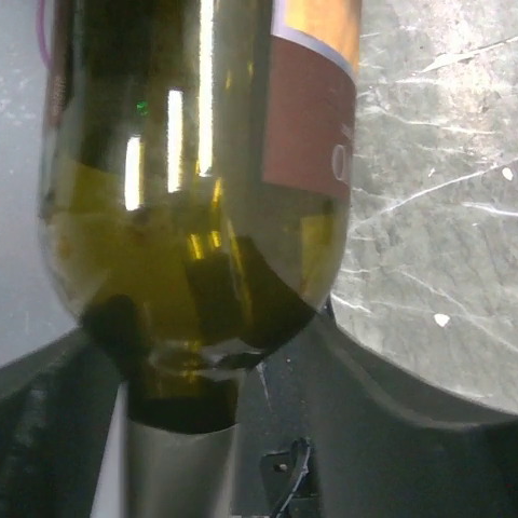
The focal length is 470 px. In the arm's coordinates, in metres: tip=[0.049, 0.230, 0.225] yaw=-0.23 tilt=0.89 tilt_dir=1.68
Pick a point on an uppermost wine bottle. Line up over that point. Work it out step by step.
Uppermost wine bottle: at (200, 128)
Spot straight below the gripper: (336, 269)
Error right in the picture: about 0.027 m, ignoring height (the point only appears left of the landing spot because of the viewpoint)
Error up in the picture: about 0.043 m
Picture right, in the arm's axes = (cos(yaw), sin(yaw)) = (cos(-0.23), sin(-0.23)) = (0.974, -0.228)
Picture up, in the arm's axes = (-sin(yaw), cos(yaw)) = (0.228, 0.974)
Move = error right * picture right + error up * picture up = 0.027 * (0.974, -0.228) + 0.043 * (0.228, 0.974) = (0.036, 0.036) m
Target = tip + move = (0.049, 0.230) + (0.036, 0.036) = (0.085, 0.266) m
Distance to move = sqrt(0.036^2 + 0.036^2) = 0.051 m
Lined up already (within 0.02 m)? 0.051 >= 0.02, so no
